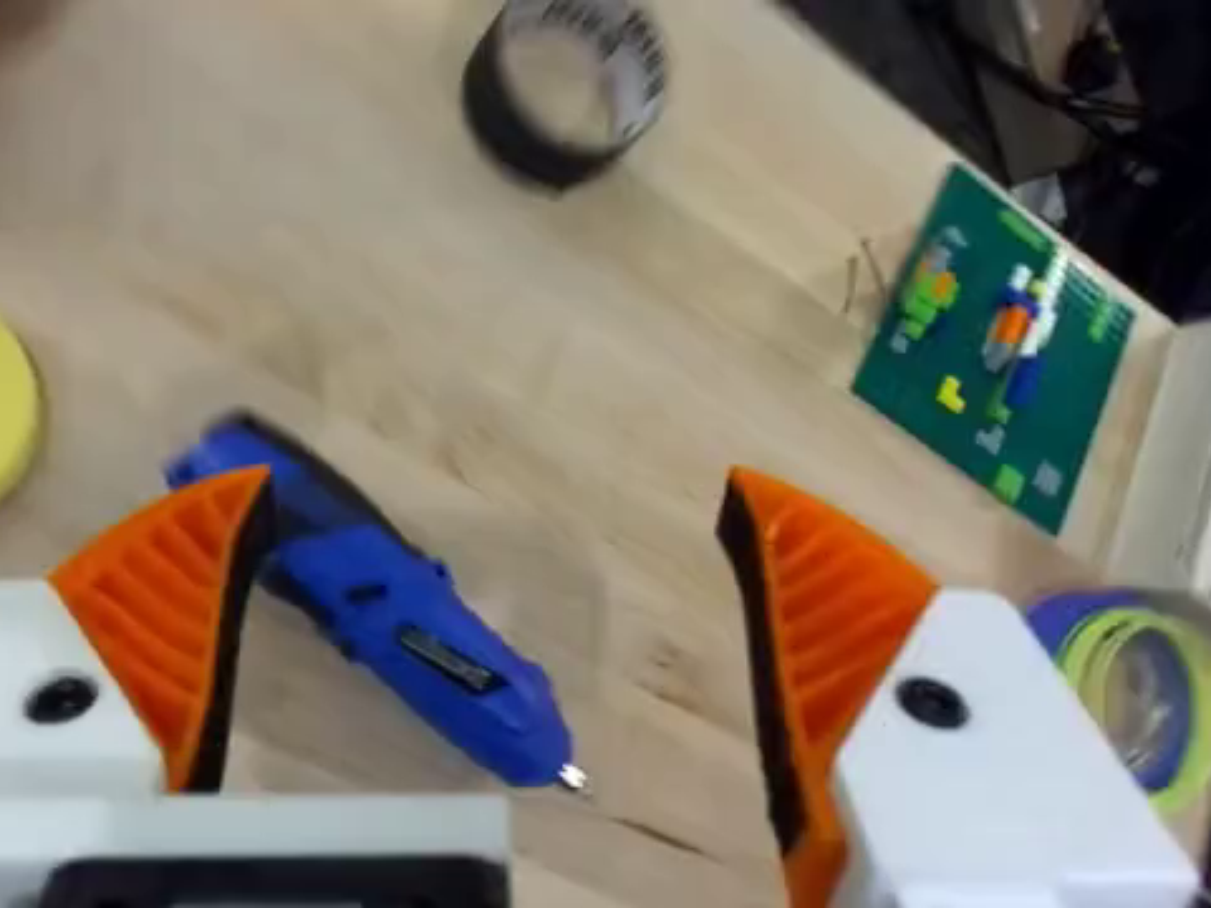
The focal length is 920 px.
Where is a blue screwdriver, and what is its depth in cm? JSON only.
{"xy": [374, 591], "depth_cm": 37.3}
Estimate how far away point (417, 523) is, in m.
0.422
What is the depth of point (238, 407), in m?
0.399
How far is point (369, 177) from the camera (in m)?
0.426
